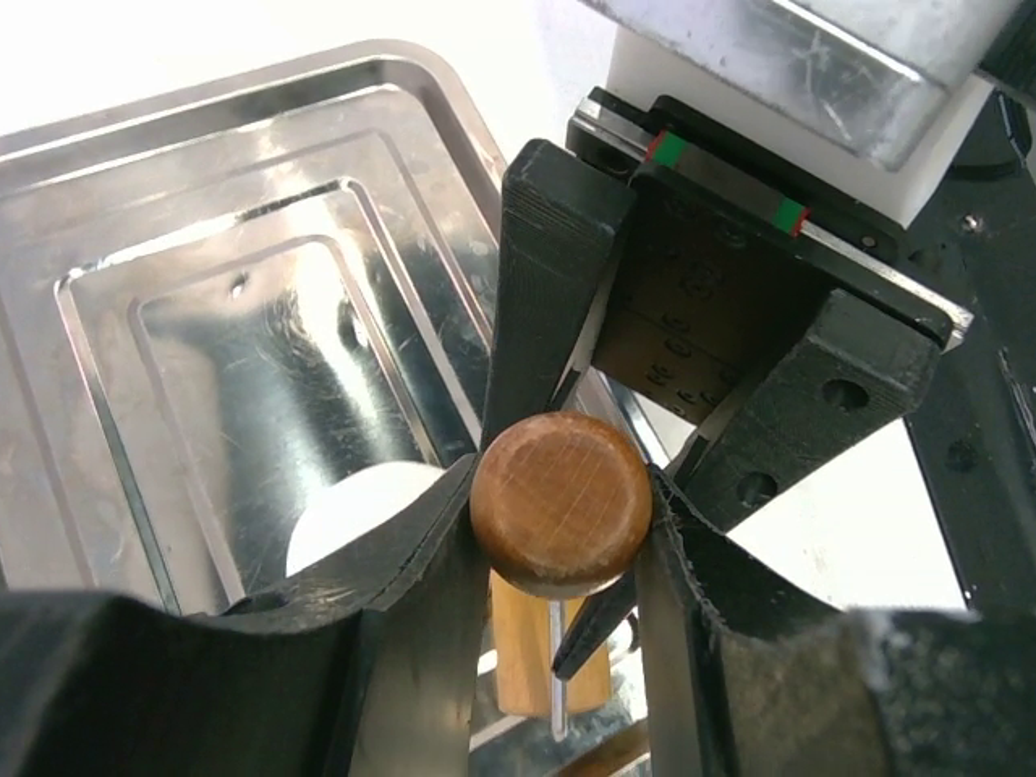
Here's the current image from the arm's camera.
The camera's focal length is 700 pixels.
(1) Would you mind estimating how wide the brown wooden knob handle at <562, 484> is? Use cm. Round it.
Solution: ~3 cm
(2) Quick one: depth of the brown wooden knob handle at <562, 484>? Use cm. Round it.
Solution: ~10 cm
